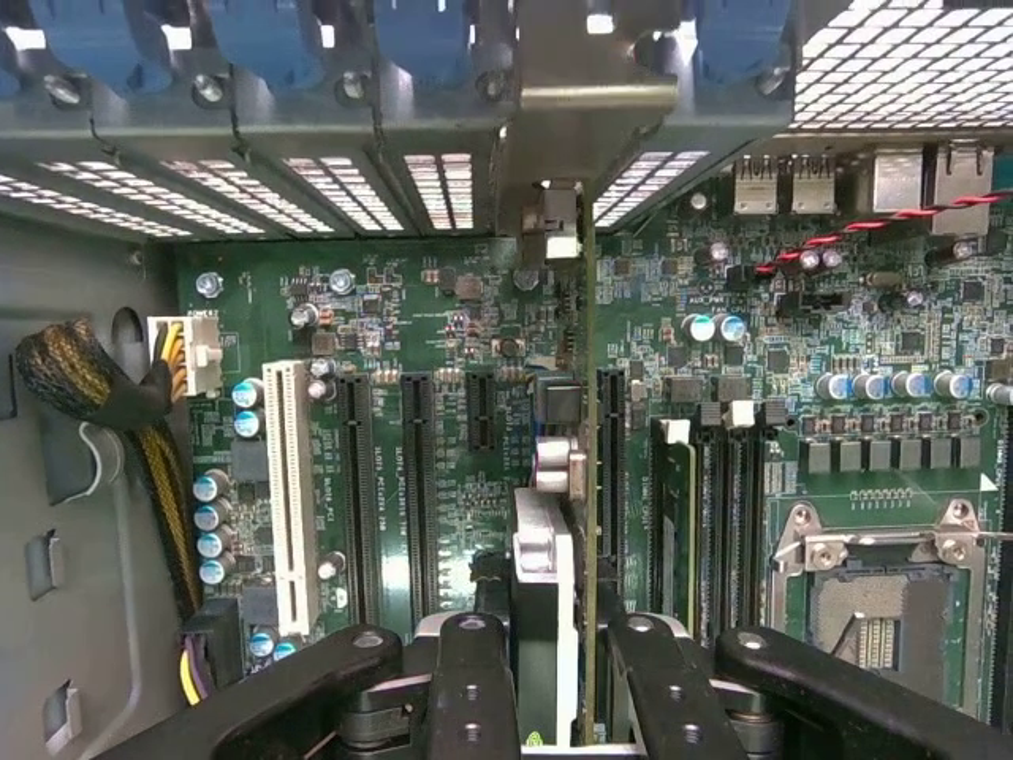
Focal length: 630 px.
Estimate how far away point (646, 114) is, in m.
0.093
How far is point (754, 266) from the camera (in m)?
0.185
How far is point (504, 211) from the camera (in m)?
0.158
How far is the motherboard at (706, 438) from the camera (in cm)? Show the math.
Actual span ≈ 27.4 cm
Edge pixels: (190, 405), (1002, 458)
Span in the image = sqrt((1002 - 190)^2 + (458 - 405)^2) = 814 px
Depth = focal length * actual span / span in the image = 630 * 27.4 / 814 = 21.2 cm
